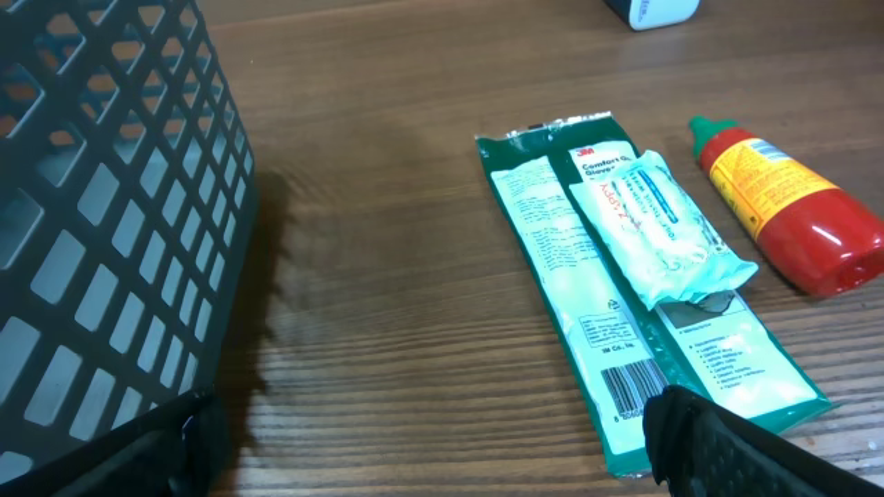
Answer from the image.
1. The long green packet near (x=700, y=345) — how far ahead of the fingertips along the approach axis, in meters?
0.157 m.
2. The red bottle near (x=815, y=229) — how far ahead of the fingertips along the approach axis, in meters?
0.188 m.
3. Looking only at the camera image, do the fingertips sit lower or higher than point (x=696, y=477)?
Higher.
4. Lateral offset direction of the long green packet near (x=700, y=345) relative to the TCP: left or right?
Right.
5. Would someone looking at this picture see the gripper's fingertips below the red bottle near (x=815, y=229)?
Yes.
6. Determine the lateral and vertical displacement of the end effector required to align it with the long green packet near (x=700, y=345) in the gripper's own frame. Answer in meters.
Right 0.164 m, down 0.107 m.
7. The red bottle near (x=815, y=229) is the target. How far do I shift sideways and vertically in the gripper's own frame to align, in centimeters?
Right 23.7 cm, down 4.0 cm.
